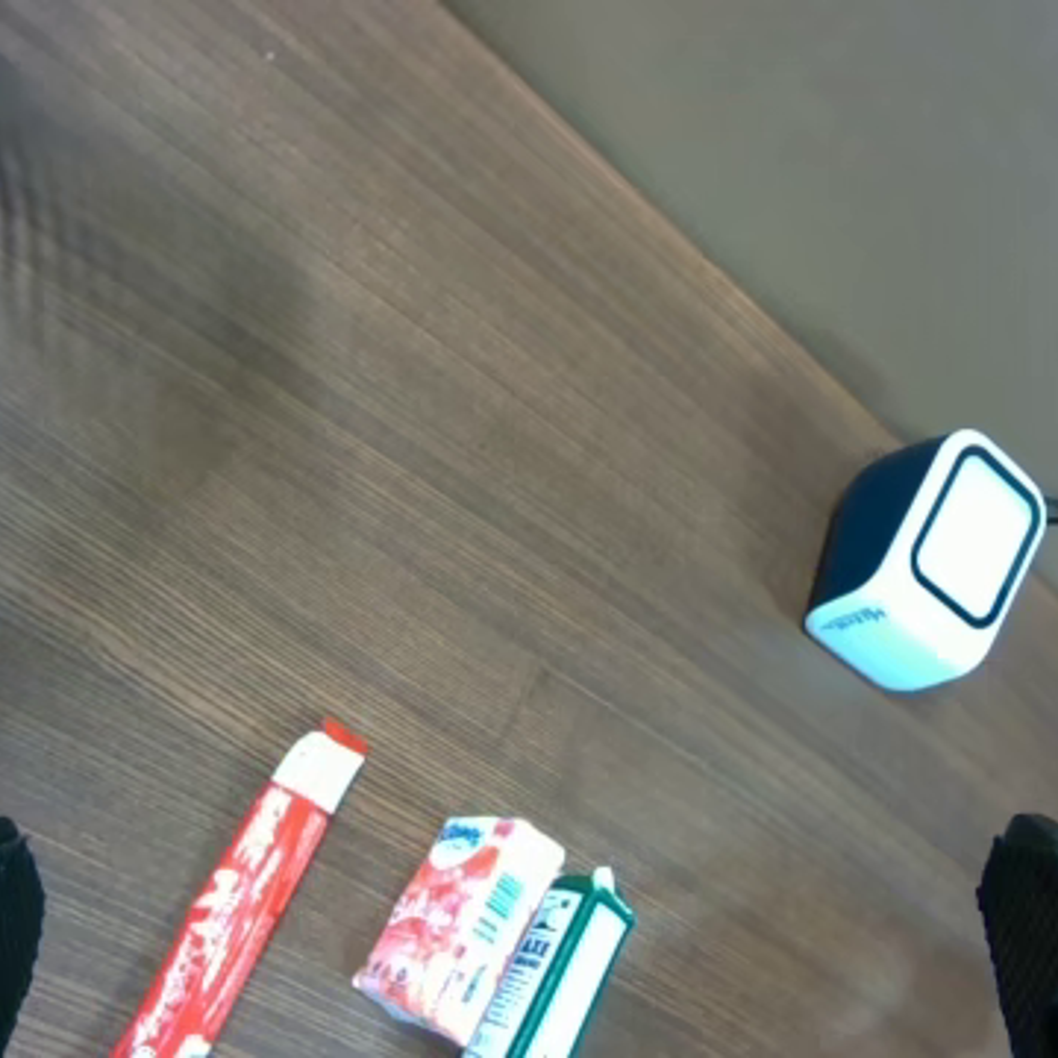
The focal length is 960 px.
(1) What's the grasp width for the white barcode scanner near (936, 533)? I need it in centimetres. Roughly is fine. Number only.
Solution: 10
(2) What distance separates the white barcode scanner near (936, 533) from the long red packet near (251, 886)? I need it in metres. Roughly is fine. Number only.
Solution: 0.37
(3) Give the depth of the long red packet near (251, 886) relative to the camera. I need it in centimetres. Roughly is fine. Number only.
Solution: 33
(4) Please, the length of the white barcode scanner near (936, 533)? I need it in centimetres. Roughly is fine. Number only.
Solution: 14
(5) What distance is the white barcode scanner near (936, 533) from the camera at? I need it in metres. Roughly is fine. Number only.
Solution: 0.49
